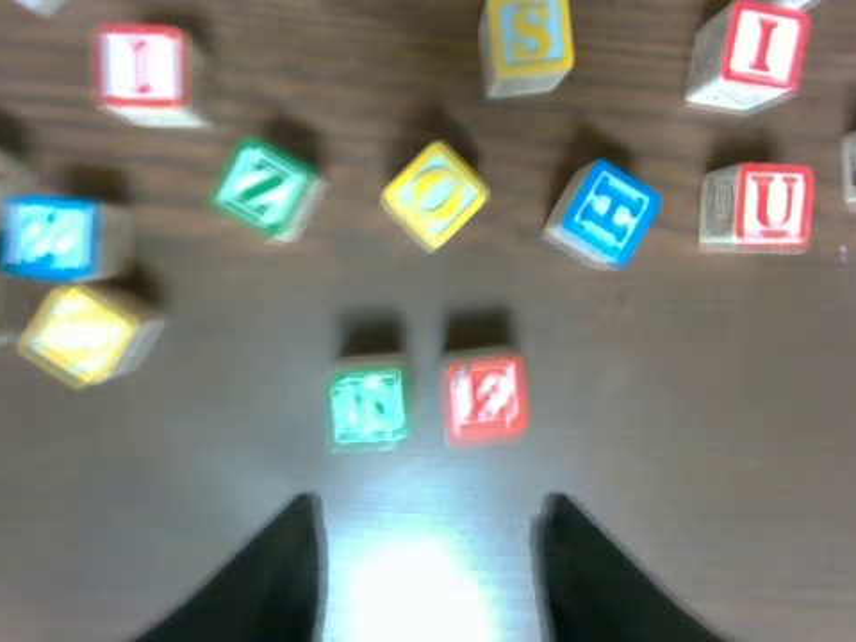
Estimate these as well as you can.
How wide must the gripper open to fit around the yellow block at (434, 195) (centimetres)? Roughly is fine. 3 centimeters
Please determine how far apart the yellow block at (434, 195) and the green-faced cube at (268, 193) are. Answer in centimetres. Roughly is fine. 6 centimeters
